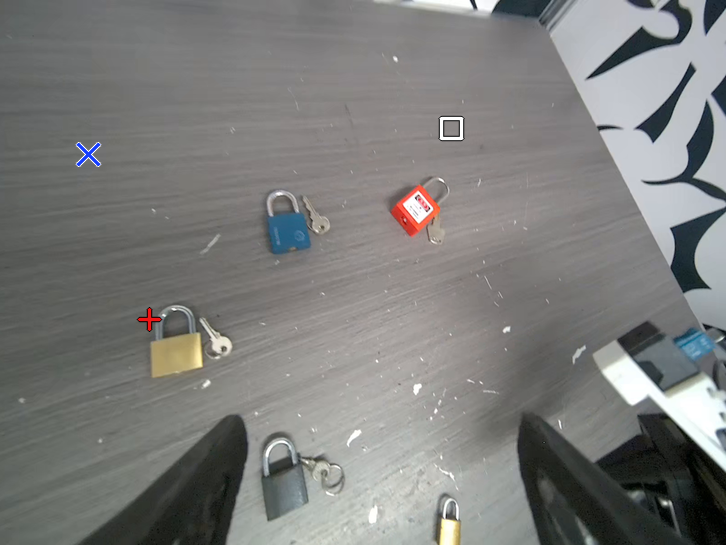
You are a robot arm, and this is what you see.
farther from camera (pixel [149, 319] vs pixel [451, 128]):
Pixel [451, 128]
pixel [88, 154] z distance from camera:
29.0 centimetres
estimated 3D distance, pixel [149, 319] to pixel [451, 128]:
42.3 centimetres
